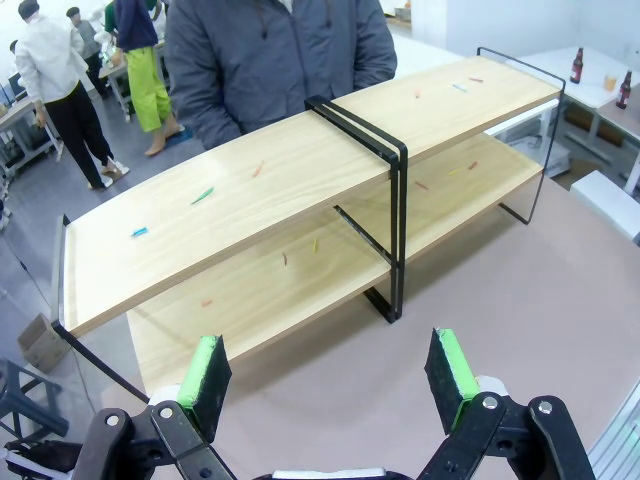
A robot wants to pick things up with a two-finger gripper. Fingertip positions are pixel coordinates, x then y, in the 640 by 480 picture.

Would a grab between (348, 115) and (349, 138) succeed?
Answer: No

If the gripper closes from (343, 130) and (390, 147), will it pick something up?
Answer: No

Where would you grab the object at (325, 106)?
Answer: [[329, 139], [379, 122]]

